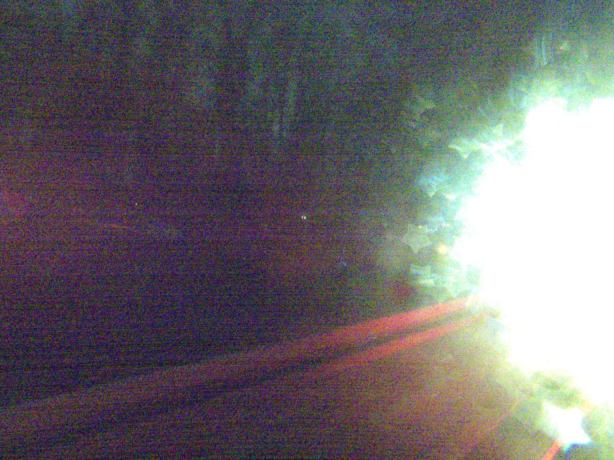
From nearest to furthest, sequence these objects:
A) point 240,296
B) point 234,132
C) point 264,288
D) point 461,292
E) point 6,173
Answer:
point 6,173 < point 234,132 < point 461,292 < point 264,288 < point 240,296

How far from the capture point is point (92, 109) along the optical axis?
401 cm

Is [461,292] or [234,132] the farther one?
[461,292]

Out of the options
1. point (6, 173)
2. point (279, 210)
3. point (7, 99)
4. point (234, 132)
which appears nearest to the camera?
point (6, 173)

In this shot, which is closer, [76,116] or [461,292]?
[76,116]

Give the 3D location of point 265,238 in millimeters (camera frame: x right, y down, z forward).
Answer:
(-583, 118, 5279)

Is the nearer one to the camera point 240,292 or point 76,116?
point 76,116

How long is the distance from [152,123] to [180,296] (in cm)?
1393

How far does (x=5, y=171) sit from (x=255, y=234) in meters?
2.78

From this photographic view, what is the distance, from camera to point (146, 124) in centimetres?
493

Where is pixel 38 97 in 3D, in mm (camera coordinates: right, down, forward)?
(-2625, -1242, 3618)

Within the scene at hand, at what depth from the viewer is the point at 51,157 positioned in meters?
4.44

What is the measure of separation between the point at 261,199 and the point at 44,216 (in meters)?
2.65

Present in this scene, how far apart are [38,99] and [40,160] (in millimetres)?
1529

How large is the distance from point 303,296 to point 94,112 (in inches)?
878

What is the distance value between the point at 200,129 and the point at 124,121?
1.35 metres

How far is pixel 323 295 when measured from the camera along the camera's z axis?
1006 inches

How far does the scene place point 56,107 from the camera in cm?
443

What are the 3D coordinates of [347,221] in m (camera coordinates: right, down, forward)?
(0.68, -0.14, 6.49)

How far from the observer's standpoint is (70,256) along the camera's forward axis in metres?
4.98

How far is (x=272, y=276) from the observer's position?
5377 millimetres

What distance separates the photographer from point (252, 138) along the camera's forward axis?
640 centimetres

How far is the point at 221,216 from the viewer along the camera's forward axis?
5343 mm
